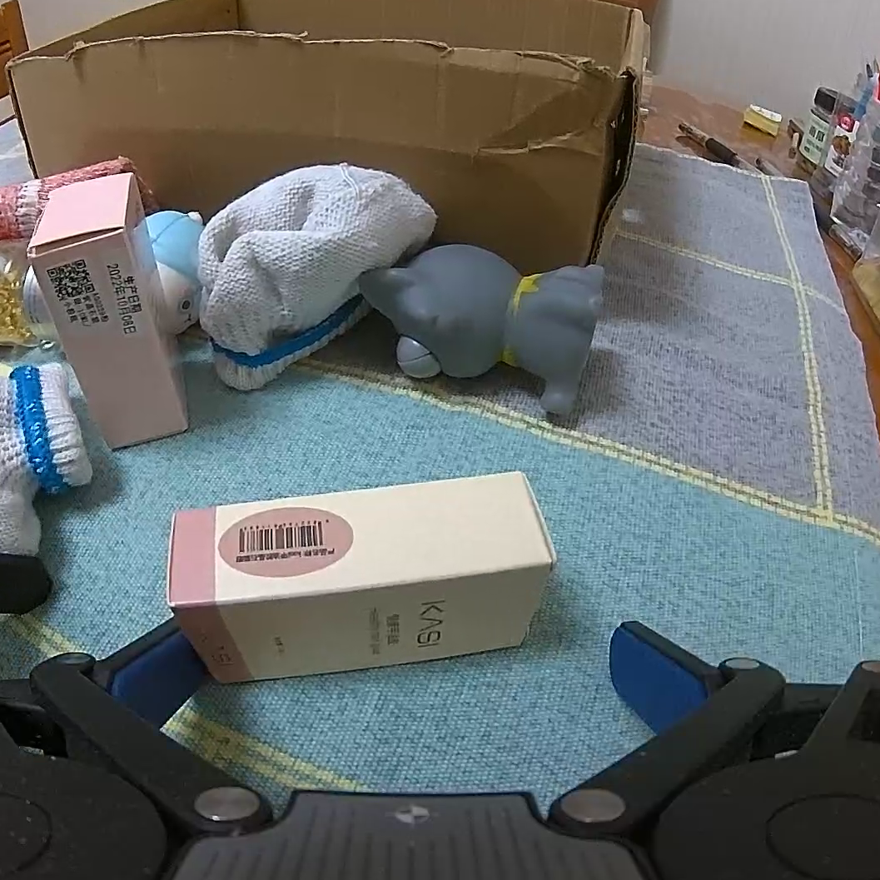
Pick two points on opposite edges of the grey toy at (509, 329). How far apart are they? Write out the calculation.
Physical size ≈ 6.6 cm
Endpoints: (376, 309), (590, 342)
Size in the image = √((590 - 376)² + (342 - 309)²) = 217 px
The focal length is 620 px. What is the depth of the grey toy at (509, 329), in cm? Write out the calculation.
Depth = focal length · physical size / size in the image = 620 · 6.6 / 217 = 18.9 cm
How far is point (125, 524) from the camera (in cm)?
17.0
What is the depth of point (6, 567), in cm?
13.7
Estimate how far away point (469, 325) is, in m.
0.18
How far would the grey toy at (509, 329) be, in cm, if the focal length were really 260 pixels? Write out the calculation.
Depth = focal length · physical size / size in the image = 260 · 6.6 / 217 = 7.9 cm
